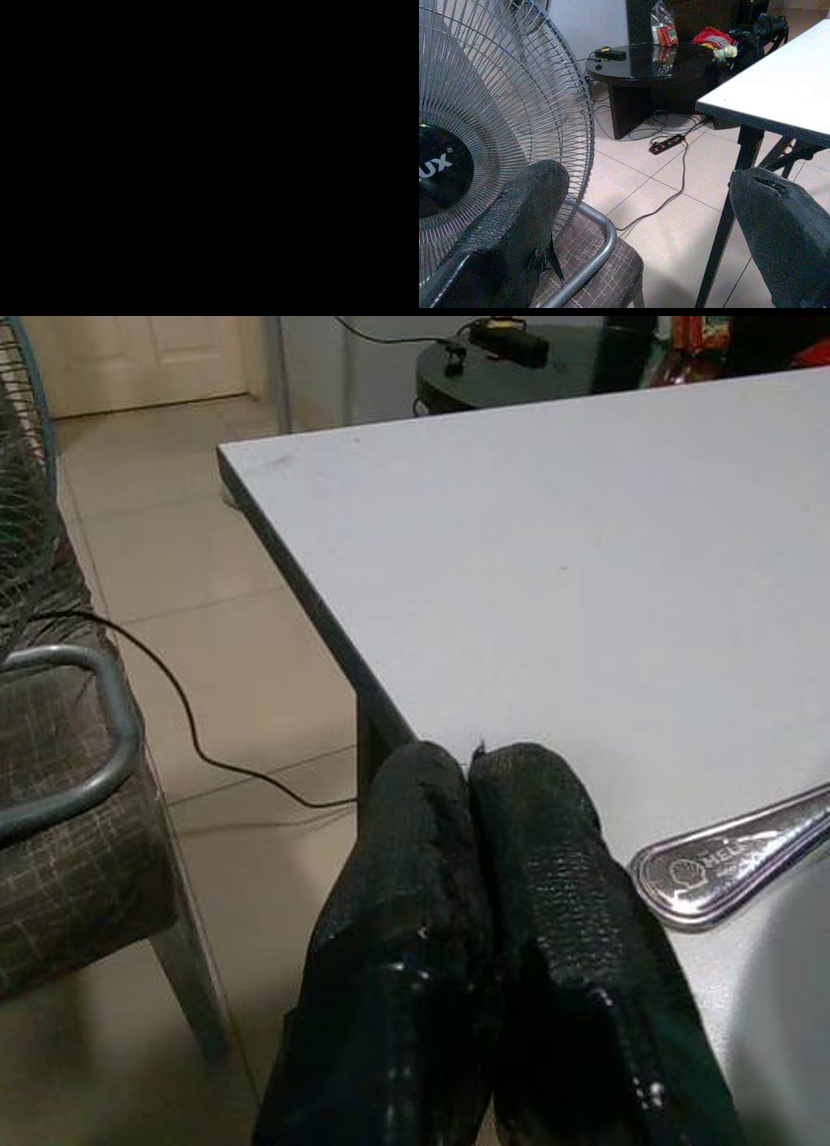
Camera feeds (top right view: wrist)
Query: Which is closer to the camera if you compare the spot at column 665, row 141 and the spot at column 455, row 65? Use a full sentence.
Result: The nearer to the camera, of the spot at column 665, row 141 and the spot at column 455, row 65, is the spot at column 455, row 65.
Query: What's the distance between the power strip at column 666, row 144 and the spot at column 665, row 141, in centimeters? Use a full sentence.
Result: The Euclidean distance from the power strip at column 666, row 144 to the spot at column 665, row 141 measures 2.7 cm.
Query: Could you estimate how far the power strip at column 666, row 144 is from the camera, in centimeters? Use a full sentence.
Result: The z-distance from the camera to the power strip at column 666, row 144 is 129.9 cm.
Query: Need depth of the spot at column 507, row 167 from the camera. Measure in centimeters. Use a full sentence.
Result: The spot at column 507, row 167 has a depth from the camera of 30.3 cm.
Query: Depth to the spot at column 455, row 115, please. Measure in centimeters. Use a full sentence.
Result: The distance from the camera to the spot at column 455, row 115 is 25.5 cm.
